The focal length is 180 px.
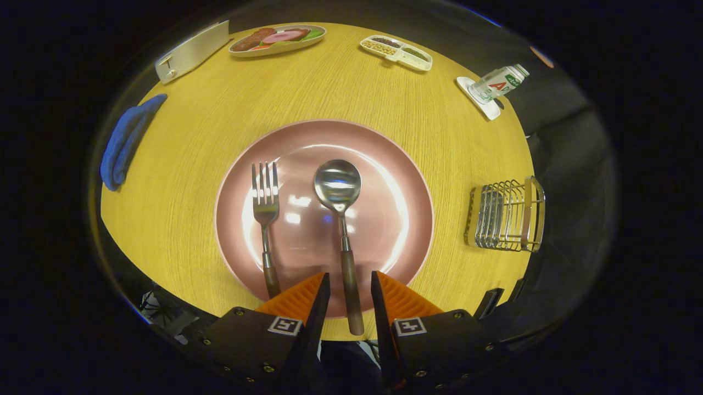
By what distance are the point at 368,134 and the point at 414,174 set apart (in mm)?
67

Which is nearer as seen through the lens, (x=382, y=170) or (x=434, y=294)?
(x=382, y=170)

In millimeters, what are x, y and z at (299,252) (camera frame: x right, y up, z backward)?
(-55, -53, -163)

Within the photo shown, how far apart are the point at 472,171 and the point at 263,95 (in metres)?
0.34

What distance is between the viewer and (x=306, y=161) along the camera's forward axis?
0.17 meters

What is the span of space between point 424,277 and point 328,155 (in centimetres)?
20.6

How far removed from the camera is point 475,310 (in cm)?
24.1

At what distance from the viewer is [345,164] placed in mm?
173

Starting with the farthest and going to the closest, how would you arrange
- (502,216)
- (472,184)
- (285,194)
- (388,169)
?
1. (472,184)
2. (502,216)
3. (388,169)
4. (285,194)

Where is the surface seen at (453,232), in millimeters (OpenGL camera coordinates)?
(137, -45, -225)

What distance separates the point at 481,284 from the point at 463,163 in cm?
25.2

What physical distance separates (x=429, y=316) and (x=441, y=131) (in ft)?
0.92

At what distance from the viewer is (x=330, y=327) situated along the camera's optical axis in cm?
16.8

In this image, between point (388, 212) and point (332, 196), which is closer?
point (332, 196)

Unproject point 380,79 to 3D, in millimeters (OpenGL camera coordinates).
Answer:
(40, 236, -225)

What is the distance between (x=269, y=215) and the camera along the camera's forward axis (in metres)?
0.15

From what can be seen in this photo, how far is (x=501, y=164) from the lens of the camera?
0.28 meters

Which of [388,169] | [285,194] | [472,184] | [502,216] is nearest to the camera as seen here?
[285,194]

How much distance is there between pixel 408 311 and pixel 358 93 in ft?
0.93

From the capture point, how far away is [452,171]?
0.23 meters

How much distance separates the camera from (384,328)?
0.240 feet

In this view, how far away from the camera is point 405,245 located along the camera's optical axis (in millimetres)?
184

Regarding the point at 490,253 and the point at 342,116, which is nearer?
the point at 342,116
